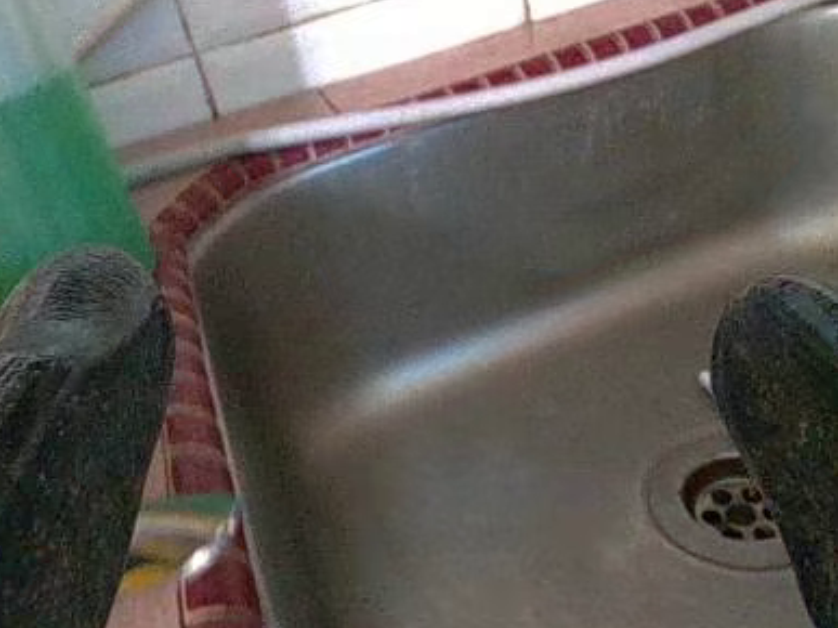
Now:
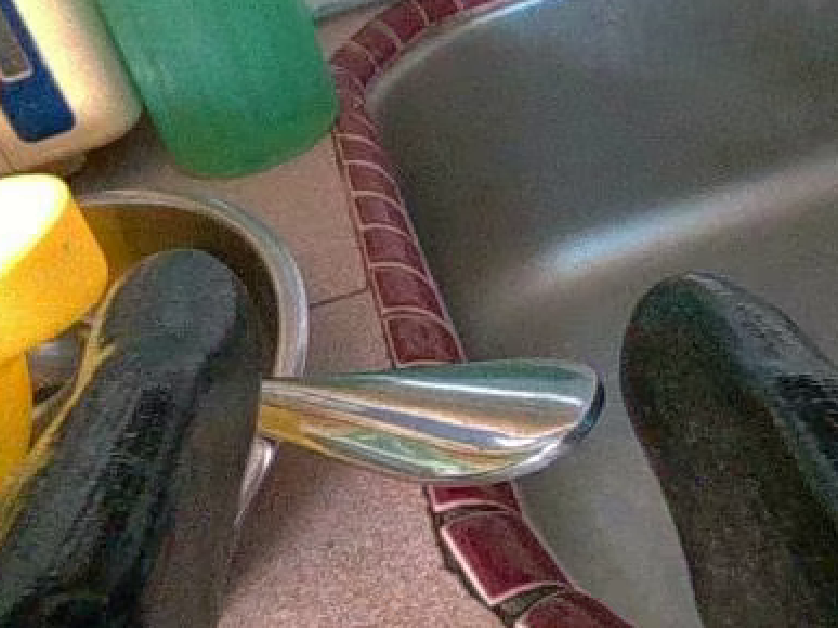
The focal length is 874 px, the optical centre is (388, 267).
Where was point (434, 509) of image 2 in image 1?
[184, 619]
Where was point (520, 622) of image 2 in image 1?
out of view
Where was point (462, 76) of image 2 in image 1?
[279, 229]
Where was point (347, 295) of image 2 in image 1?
hidden
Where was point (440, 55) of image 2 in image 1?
[258, 211]
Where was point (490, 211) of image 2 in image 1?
[312, 346]
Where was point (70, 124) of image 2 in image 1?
out of view
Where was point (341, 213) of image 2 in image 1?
hidden
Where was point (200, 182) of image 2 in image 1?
hidden
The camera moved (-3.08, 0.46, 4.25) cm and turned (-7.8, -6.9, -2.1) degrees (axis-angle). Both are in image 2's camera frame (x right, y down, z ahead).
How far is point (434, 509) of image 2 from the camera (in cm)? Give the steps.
In image 1: (184, 619)
Lens distortion: small
Without the rotation = (184, 619) rotated by (7.8, 6.9, 2.1) degrees = (289, 476)
Shift in x = 289 - 434 = -145 px
Pixels from centre = 289 - 388 = -99 px
Depth = (focal length * move right - pixels from centre * move ahead) / shift = (874 * (-3.08) - (-99) * 4.25) / (-145) = (-2691.92 - (-420.75)) / (-145) = -2271.17 / (-145) = 15.7 cm
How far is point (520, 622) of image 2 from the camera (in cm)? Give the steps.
In image 1: out of view, so can't triangulate
Depth ~ 13.6 cm
